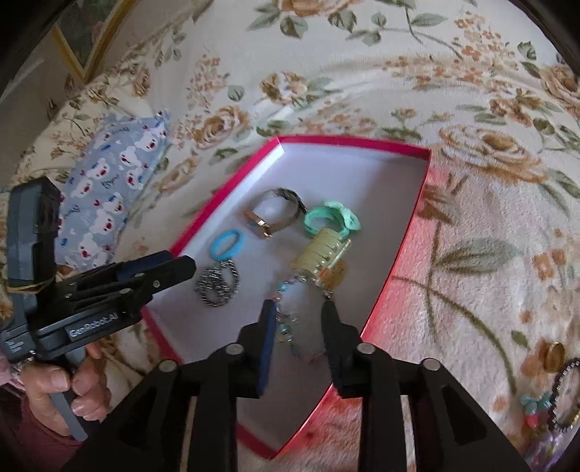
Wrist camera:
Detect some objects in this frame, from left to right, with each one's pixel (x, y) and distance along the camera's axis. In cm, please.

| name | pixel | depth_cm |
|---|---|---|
| blue hair tie | [229, 253] | 22.6 |
| yellow hair claw clip | [327, 248] | 15.7 |
| mint green hair scrunchie | [335, 212] | 19.1 |
| red white box tray | [381, 182] | 20.9 |

